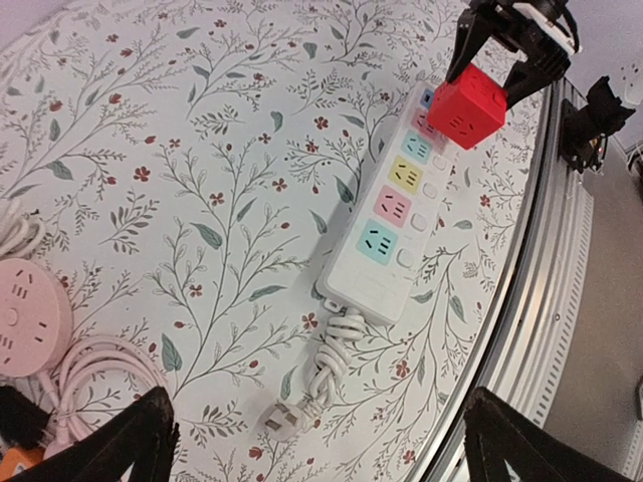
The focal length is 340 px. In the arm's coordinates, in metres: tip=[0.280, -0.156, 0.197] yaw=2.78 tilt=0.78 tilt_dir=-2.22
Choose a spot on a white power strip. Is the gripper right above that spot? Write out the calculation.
White power strip: pixel (372, 266)
Where the gripper would land: (255, 366)
Error right in the picture ≈ 0.095 m
Error up in the picture ≈ 0.087 m
Picture right, in the arm's axes = (cos(yaw), sin(yaw)) = (cos(2.78), sin(2.78)) = (-0.935, 0.354)
Picture up, in the arm's axes = (-sin(yaw), cos(yaw)) = (-0.354, -0.935)
Move = error right × picture right + error up × picture up = 0.095 × (-0.935, 0.354) + 0.087 × (-0.354, -0.935) = (-0.120, -0.048) m
Goal = tip + move = (0.280, -0.156) + (-0.120, -0.048) = (0.160, -0.204) m
Distance to move = √((-0.120)² + (-0.048)²) = 0.129 m
Lined up (within 0.02 m)? 0.129 ≥ 0.02, so no
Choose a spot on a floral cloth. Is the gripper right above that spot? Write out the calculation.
Floral cloth: pixel (191, 143)
Where the gripper would land: (255, 366)
Error right in the picture ≈ -0.077 m
Error up in the picture ≈ 0.207 m
Picture right, in the arm's axes = (cos(yaw), sin(yaw)) = (cos(2.78), sin(2.78)) = (-0.935, 0.354)
Picture up, in the arm's axes = (-sin(yaw), cos(yaw)) = (-0.354, -0.935)
Move = error right × picture right + error up × picture up = -0.077 × (-0.935, 0.354) + 0.207 × (-0.354, -0.935) = (-0.001, -0.221) m
Goal = tip + move = (0.280, -0.156) + (-0.001, -0.221) = (0.279, -0.377) m
Distance to move = √((-0.001)² + (-0.221)²) = 0.221 m
Lined up (within 0.02 m)? 0.221 ≥ 0.02, so no
